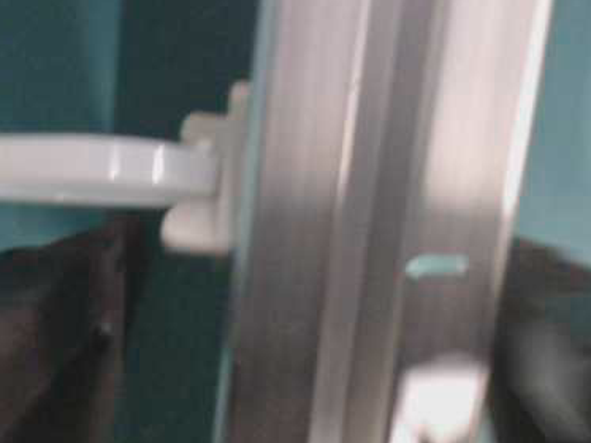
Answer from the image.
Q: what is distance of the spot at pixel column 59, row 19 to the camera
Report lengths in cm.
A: ~15.7cm
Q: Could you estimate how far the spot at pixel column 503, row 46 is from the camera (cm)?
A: ~9.7cm
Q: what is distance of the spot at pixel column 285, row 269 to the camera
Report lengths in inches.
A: ~4.0in
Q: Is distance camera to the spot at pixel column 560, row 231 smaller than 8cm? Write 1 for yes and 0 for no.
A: 0
